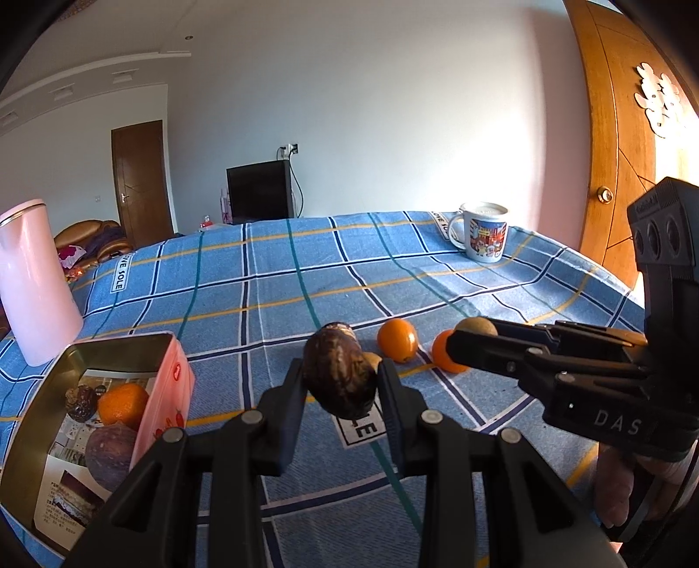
is the surface at <500, 419> closer than 40 centimetres to the camera

yes

For my depth test, please say which of the surface at <211, 152> and the open pink rectangular tin seen at <164, 384> is the farther object. Reply in plain English.

My answer is the surface at <211, 152>.

Depth check: which is nearer the camera, the surface at <456, 333> or the surface at <233, 193>? Reply in plain English.

The surface at <456, 333>, I think.

The surface at <299, 517> or the surface at <145, 190>, farther from camera? Reply in plain English.

The surface at <145, 190>, by depth.

How far is the surface at <145, 190> to the open pink rectangular tin seen at <164, 384>? No need to be exact. Reply in plain English.

I'd say 442 centimetres.

What's the camera depth reading for the surface at <210, 313>? No need to be exact. Reply in plain English.

I'd estimate 30 centimetres.

From the surface at <211, 152>, how far is the surface at <233, 193>? No need to be exact. Reply in plain English.

Around 91 centimetres, point to point.

